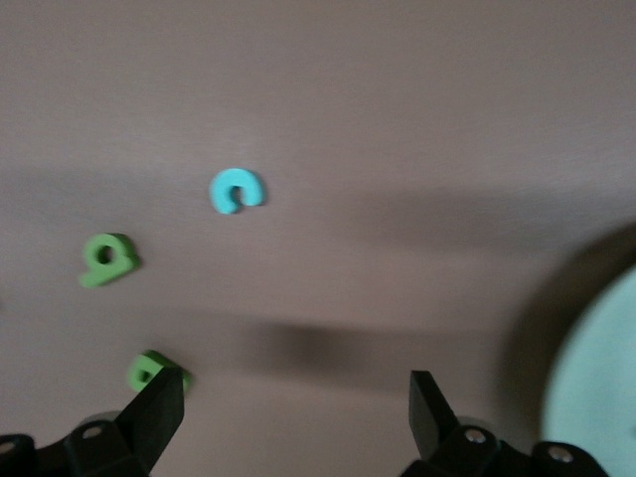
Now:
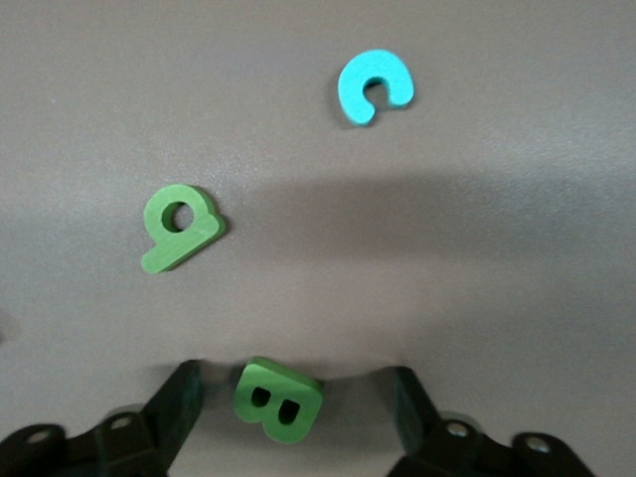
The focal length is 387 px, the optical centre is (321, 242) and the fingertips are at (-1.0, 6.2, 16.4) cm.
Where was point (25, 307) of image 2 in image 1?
[8, 295]
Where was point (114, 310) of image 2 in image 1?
[58, 305]
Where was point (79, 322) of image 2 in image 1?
[39, 310]
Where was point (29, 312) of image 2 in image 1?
[10, 298]
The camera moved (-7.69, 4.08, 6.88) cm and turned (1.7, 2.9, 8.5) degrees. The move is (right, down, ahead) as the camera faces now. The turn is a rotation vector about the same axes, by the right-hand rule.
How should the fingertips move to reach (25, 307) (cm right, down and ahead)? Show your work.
Match in image 1: (8, 295)
Lens distortion: small
With the camera's turn undone = (8, 295) rotated by (-1.7, -2.9, -8.5) degrees = (-15, 359)
Parallax in y = 359 - 307 = 52 px
Pixels from centre = 359 - 242 = 117 px
Depth = (focal length * move down - pixels from centre * move ahead) / parallax = (387 * 4.08 - 117 * 6.88) / 52 = (1578.96 - 804.96) / 52 = 774 / 52 = 14.9 cm
Right of the camera = (x - centre x) * depth / focal length = (25 - 321) * 14.9 / 387 = -11.4 cm
Down from the camera = (y - centre y) * depth / focal length = (307 - 242) * 14.9 / 387 = 2.5 cm
Offset = (right, down, depth) - fingertips = (-11.4, 2.5, 14.9) - (-1.0, 6.2, 16.4) = (-10.4, -3.7, -1.5) cm
Between the fingers? no
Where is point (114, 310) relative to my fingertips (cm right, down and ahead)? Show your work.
Match in image 1: (58, 305)
Lens distortion: small
With the camera's turn undone = (58, 305) rotated by (-1.7, -2.9, -8.5) degrees = (40, 361)
Parallax in x = 40 - 114 = -74 px
Pixels from centre = 40 - 321 = -281 px
Depth = (focal length * move right - pixels from centre * move ahead) / parallax = (387 * (-7.69) - (-281) * 6.88) / (-74) = (-2976.03 - (-1933.28)) / (-74) = -1042.75 / (-74) = 14.1 cm
Right of the camera = (x - centre x) * depth / focal length = (114 - 321) * 14.1 / 387 = -7.5 cm
Down from the camera = (y - centre y) * depth / focal length = (310 - 242) * 14.1 / 387 = 2.5 cm
Offset = (right, down, depth) - fingertips = (-7.5, 2.5, 14.1) - (-1.0, 6.2, 16.4) = (-6.5, -3.7, -2.3) cm
Between the fingers? no
